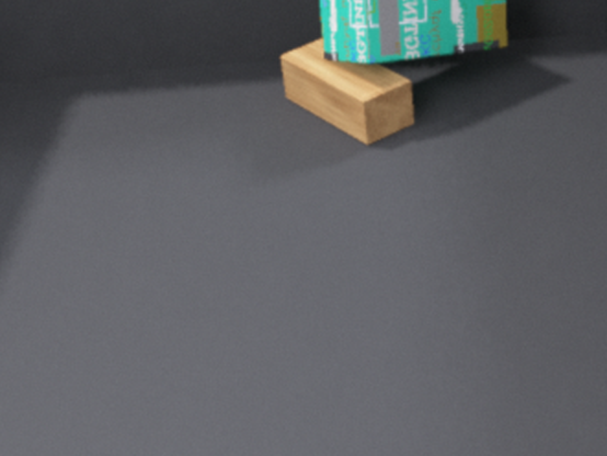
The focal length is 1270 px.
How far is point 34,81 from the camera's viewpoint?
0.775 m

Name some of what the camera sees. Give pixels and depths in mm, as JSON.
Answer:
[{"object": "block", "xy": [348, 92], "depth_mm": 657}, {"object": "box", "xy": [412, 10], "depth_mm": 653}]

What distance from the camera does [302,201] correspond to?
62.6cm

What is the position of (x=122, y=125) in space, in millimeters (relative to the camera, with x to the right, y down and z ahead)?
(-101, -57, 714)

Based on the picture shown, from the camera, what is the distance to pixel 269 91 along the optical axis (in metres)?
0.728

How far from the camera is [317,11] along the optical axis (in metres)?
0.743

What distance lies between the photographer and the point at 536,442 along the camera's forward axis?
468 mm

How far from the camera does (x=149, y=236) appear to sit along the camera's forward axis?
0.616 metres

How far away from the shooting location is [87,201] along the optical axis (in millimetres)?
650

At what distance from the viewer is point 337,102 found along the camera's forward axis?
2.198 feet
